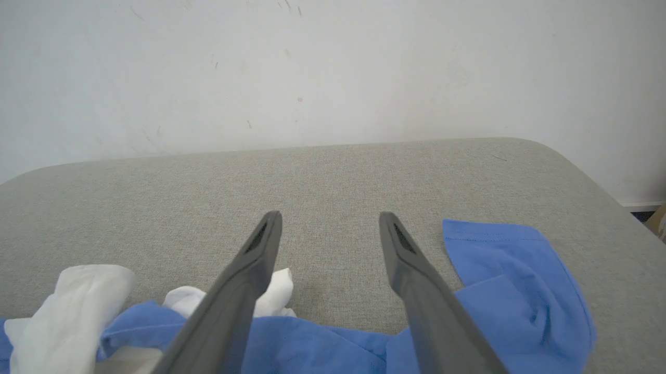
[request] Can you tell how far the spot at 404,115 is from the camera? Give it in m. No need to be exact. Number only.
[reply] 0.55
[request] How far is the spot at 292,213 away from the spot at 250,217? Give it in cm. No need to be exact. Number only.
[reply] 5
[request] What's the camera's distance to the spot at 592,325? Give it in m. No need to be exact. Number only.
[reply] 0.18
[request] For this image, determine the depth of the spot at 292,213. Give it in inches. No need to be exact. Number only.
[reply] 12
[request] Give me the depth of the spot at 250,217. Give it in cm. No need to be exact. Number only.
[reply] 30
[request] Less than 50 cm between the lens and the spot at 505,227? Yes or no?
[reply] Yes
